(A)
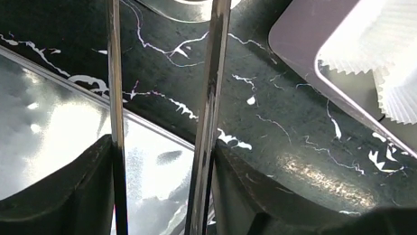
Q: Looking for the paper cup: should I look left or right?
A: right
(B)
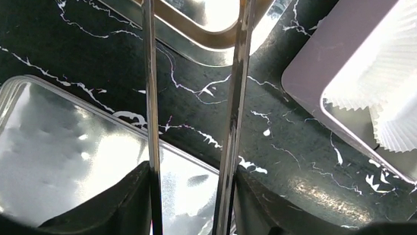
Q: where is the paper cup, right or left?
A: right
